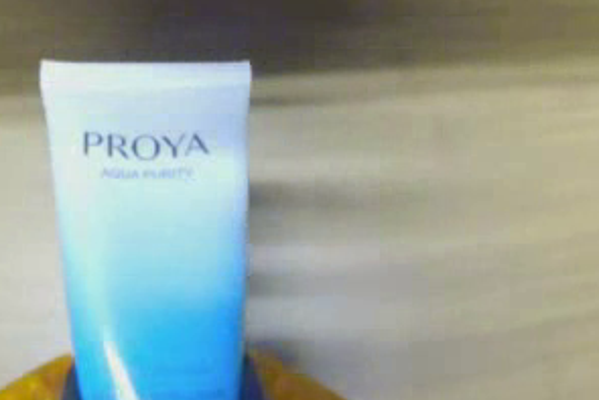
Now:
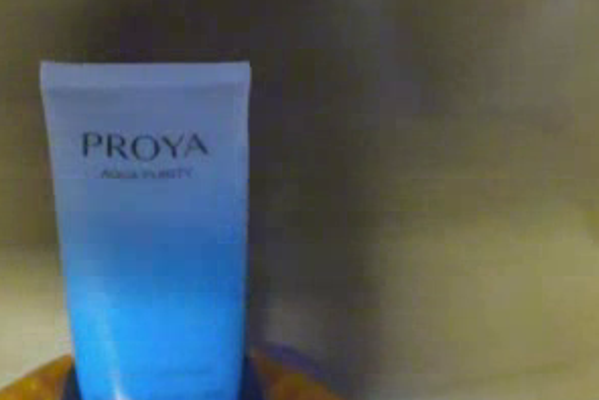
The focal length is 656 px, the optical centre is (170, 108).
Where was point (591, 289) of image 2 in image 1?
out of view
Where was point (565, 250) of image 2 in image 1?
out of view
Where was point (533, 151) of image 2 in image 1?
out of view
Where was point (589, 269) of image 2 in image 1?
out of view
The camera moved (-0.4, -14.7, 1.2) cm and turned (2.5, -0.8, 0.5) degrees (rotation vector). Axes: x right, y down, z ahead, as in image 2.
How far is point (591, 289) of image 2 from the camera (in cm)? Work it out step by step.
Match in image 1: out of view, so can't triangulate
Depth: about 15.5 cm
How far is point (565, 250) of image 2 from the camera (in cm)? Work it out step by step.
Match in image 1: out of view, so can't triangulate
Depth: about 16.2 cm
